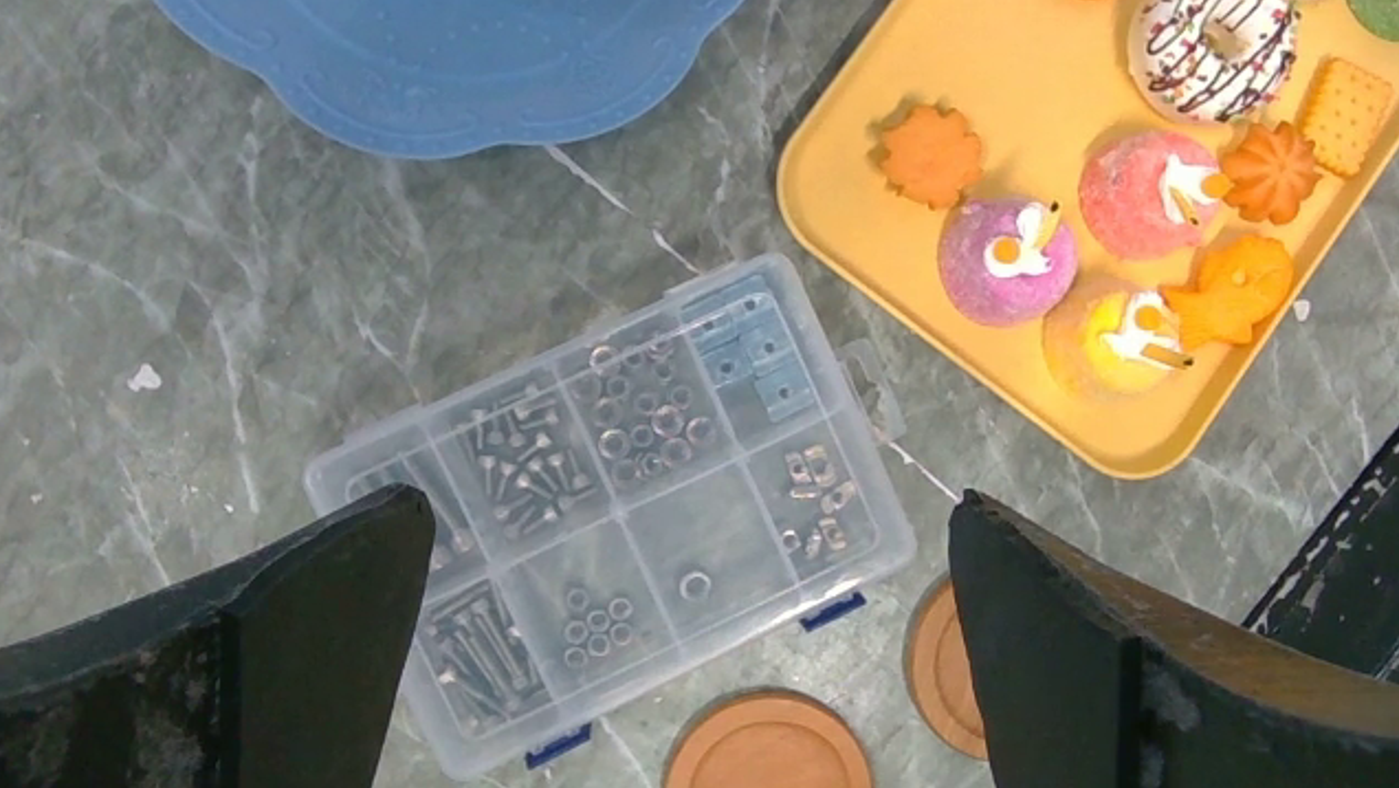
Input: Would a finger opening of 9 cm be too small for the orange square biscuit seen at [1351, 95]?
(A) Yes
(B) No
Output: B
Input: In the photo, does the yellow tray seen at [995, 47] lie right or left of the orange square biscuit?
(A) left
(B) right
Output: A
